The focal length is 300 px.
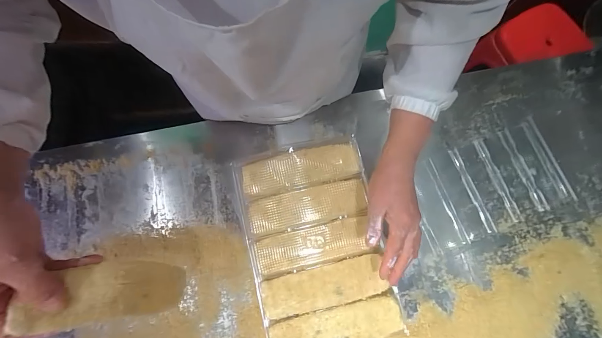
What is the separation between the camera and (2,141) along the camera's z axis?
29.4 cm

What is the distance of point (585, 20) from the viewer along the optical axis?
1.308 metres

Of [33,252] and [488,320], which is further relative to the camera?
[488,320]

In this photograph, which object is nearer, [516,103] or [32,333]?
[32,333]

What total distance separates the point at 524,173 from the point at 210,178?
0.658m

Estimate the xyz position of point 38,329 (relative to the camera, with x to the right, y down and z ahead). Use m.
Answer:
(-0.229, 0.140, 0.262)

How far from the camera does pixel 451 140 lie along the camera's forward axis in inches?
25.73

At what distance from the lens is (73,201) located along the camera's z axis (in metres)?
0.611

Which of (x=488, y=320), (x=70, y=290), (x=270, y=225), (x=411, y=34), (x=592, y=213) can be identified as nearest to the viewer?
(x=70, y=290)

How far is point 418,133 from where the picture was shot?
38.9 cm

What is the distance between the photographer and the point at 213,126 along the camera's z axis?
2.100 ft

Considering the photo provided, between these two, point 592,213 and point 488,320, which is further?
point 592,213

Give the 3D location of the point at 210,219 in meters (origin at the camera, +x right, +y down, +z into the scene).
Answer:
(-0.181, 0.101, 0.603)

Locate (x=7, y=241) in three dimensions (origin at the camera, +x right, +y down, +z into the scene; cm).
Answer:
(-25.2, 6.3, 25.8)

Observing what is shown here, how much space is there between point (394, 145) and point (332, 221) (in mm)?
156

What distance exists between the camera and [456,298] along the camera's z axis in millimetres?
581

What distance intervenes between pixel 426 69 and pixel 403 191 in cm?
15.3

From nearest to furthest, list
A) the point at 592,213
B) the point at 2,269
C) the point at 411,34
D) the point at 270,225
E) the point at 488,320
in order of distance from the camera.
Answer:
the point at 2,269 < the point at 411,34 < the point at 270,225 < the point at 488,320 < the point at 592,213

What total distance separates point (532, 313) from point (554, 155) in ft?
1.083

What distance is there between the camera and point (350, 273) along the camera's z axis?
0.444 metres

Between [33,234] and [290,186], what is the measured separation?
0.310m

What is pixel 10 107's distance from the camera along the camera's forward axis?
0.295m

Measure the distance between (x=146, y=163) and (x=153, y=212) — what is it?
105 mm
